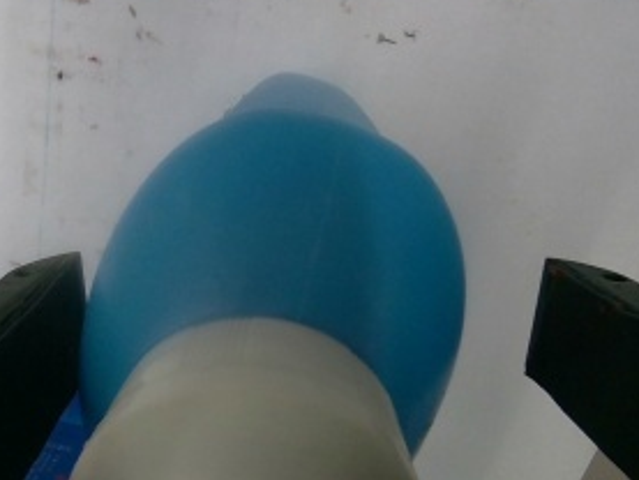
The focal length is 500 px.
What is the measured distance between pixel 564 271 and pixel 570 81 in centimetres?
16.1

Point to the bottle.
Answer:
(287,231)

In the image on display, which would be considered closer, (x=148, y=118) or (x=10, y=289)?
(x=10, y=289)

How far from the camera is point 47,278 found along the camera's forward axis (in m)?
0.079

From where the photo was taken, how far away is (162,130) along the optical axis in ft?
0.679

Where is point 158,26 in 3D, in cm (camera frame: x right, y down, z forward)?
(-6.5, -8.6, 19.5)

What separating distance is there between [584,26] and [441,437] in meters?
0.210

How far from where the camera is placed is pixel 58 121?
0.662 feet

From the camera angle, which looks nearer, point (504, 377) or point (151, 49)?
point (151, 49)

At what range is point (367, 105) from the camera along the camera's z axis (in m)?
0.213

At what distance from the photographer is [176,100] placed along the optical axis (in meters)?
0.204

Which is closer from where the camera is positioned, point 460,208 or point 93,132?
point 93,132

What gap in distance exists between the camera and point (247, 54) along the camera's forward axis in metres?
0.201

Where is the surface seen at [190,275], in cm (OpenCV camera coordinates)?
(-1.9, 0.5, 7.2)

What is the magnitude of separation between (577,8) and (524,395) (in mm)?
188

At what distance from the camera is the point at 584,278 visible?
9.0 centimetres

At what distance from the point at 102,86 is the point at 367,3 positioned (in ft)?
0.369

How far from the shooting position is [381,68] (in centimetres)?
20.9
